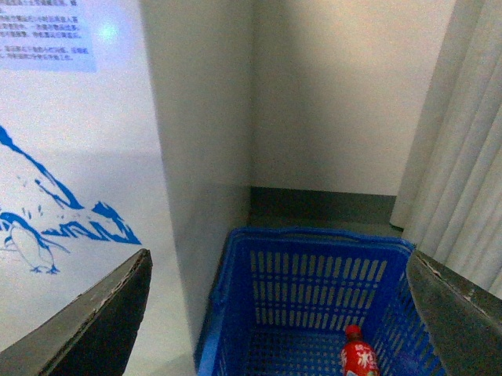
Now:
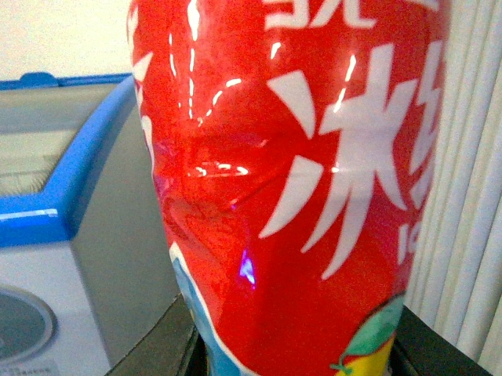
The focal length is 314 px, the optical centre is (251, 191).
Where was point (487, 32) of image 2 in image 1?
out of view
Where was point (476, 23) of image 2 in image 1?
out of view
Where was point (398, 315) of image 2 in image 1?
on the gripper
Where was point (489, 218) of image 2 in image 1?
out of view
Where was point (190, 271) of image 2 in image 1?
moved
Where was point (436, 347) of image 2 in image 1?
on the gripper
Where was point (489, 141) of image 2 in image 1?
out of view
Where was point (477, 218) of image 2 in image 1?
out of view
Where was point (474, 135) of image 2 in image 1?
out of view
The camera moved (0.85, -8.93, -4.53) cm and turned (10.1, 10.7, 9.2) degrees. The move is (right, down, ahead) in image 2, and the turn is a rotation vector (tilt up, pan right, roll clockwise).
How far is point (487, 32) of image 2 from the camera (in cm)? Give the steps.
Match in image 1: out of view, so can't triangulate
Depth by eye ≈ 37.9 cm
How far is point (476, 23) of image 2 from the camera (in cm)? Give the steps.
Match in image 1: out of view, so can't triangulate
Depth by eye ≈ 39.0 cm
